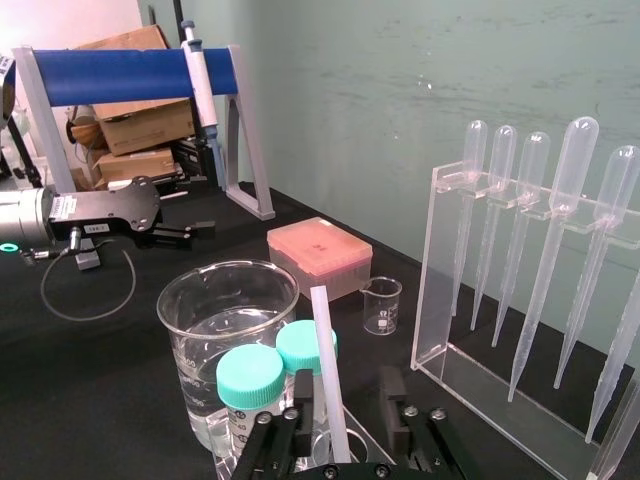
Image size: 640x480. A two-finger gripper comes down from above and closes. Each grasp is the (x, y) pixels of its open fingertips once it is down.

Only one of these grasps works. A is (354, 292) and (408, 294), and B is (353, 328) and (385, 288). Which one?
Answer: B

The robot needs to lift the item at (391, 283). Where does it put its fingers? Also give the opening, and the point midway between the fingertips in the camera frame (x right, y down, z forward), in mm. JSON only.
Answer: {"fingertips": [[351, 307], [409, 312]], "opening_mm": 61, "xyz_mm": [59, 67, 414]}

